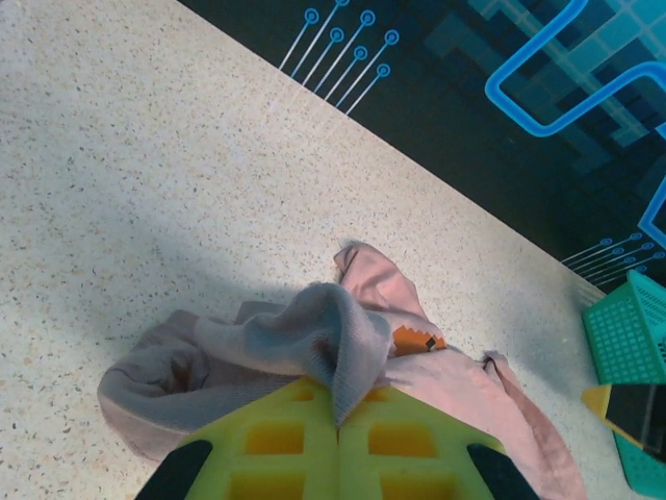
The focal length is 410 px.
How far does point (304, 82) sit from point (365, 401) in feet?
1.779

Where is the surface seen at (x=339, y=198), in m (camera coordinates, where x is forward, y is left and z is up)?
(0.499, -0.008, 0.062)

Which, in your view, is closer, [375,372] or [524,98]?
[375,372]

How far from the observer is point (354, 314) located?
0.085m

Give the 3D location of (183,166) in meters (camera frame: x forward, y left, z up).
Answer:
(0.395, 0.146, 0.081)

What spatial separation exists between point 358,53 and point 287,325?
1.601 feet

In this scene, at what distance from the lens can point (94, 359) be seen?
28.5 centimetres

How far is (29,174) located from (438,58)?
45.0 centimetres

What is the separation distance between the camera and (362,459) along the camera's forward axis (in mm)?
59

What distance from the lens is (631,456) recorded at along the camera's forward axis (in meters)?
0.576

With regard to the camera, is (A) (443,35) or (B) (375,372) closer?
(B) (375,372)

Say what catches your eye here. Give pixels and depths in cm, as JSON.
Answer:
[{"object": "t-shirt", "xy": [324, 324], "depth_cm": 9.3}, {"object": "teal basket", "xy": [630, 345], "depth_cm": 61.4}]

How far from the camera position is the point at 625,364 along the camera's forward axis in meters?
0.614

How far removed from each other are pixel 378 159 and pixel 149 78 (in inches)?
12.03

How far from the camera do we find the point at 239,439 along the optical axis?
6.5cm

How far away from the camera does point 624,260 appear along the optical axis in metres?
0.730

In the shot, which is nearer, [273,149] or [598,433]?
[273,149]

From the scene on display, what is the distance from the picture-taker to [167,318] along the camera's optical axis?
325mm
